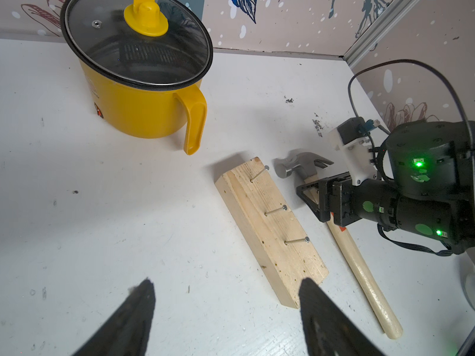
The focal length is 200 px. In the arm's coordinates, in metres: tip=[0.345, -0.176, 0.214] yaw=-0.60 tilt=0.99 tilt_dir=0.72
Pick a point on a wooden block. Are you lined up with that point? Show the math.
Wooden block: pixel (291, 262)
Going straight down, the gripper lands at: (173, 286)
Gap right in the image: about 0.158 m
Gap up in the image: about 0.027 m
Image right, in the arm's axes = (cos(yaw), sin(yaw)) = (cos(-0.60), sin(-0.60)) = (0.825, -0.565)
Image up, in the arm's axes = (-sin(yaw), cos(yaw)) = (0.565, 0.825)
Move = gap right * image right + gap up * image up = 0.158 * (0.825, -0.565) + 0.027 * (0.565, 0.825) = (0.146, -0.067) m
New position = tip + move = (0.345, -0.176) + (0.146, -0.067) = (0.491, -0.243) m
Length of the move = sqrt(0.146^2 + (-0.067)^2) = 0.161 m
Lined up (within 0.02 m)? 0.161 >= 0.02, so no
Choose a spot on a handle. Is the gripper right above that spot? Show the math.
Handle: pixel (190, 97)
Going straight down, the gripper lands at: (173, 286)
Gap right in the image: about -0.017 m (measured parallel to the ground, though from here the point appears right of the landing spot)
Gap up in the image: about 0.190 m
Image right, in the arm's axes = (cos(yaw), sin(yaw)) = (cos(-0.60), sin(-0.60)) = (0.825, -0.565)
Image up, in the arm's axes = (-sin(yaw), cos(yaw)) = (0.565, 0.825)
Move = gap right * image right + gap up * image up = -0.017 * (0.825, -0.565) + 0.190 * (0.565, 0.825) = (0.093, 0.166) m
New position = tip + move = (0.345, -0.176) + (0.093, 0.166) = (0.438, -0.010) m
Length of the move = sqrt(0.093^2 + 0.166^2) = 0.190 m
Lined up (within 0.02 m)? 0.190 >= 0.02, so no
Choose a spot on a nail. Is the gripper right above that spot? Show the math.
Nail: pixel (301, 240)
Going straight down, the gripper lands at: (173, 286)
Gap right in the image: about 0.155 m
Gap up in the image: about 0.052 m
Image right, in the arm's axes = (cos(yaw), sin(yaw)) = (cos(-0.60), sin(-0.60)) = (0.825, -0.565)
Image up, in the arm's axes = (-sin(yaw), cos(yaw)) = (0.565, 0.825)
Move = gap right * image right + gap up * image up = 0.155 * (0.825, -0.565) + 0.052 * (0.565, 0.825) = (0.157, -0.045) m
New position = tip + move = (0.345, -0.176) + (0.157, -0.045) = (0.502, -0.221) m
Length of the move = sqrt(0.157^2 + (-0.045)^2) = 0.163 m
Lined up (within 0.02 m)? 0.163 >= 0.02, so no
